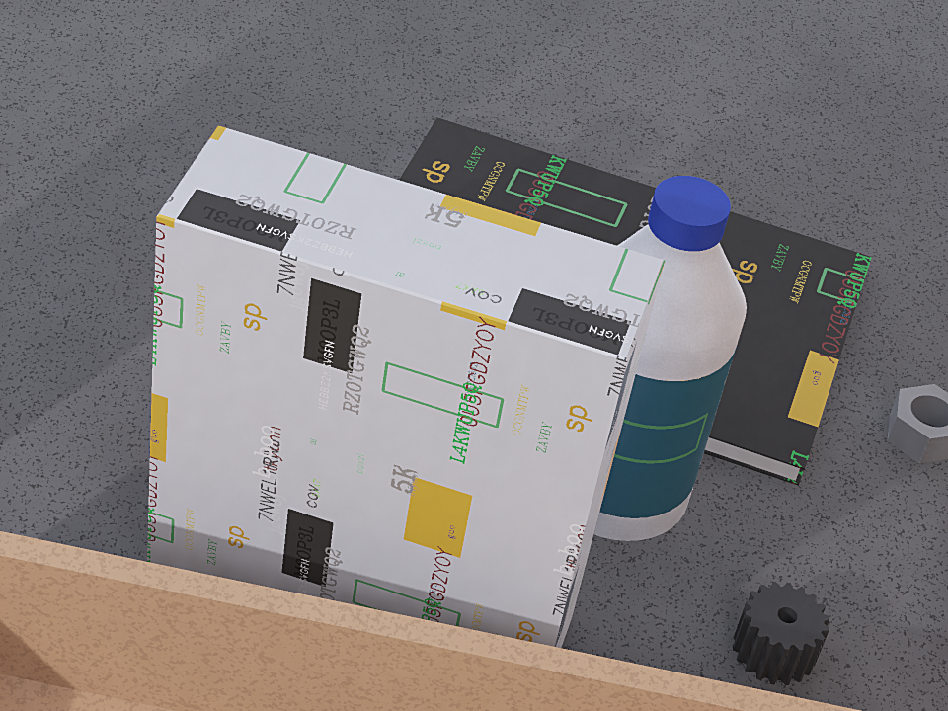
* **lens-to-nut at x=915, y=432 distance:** 928 mm
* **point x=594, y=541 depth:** 876 mm
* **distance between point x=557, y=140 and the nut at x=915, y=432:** 260 mm
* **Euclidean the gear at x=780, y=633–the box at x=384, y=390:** 216 mm
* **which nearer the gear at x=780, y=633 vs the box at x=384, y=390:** The box
